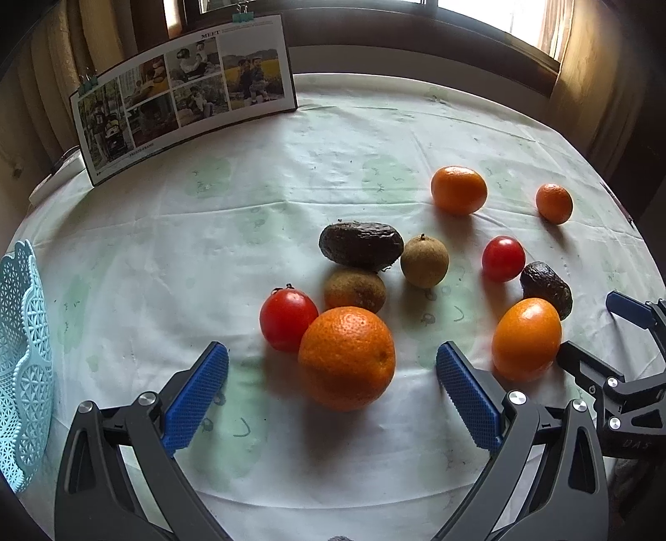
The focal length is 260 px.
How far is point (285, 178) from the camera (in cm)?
18.7
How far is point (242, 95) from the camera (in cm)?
23.9
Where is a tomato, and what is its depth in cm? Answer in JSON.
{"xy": [288, 319], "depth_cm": 10.1}
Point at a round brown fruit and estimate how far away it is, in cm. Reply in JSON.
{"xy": [423, 261], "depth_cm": 12.1}
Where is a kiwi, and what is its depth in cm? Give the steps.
Pixel: (355, 289)
Endpoints: (323, 287), (386, 293)
Size in the image = sqrt((386 - 323)^2 + (293 - 287)^2) = 63 px
Physical size ≈ 2.9 cm
Depth = focal length * physical size / size in the image = 260 * 2.9 / 63 = 12.0 cm
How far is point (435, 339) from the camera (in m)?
0.12
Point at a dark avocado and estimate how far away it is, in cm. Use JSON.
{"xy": [360, 246], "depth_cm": 11.5}
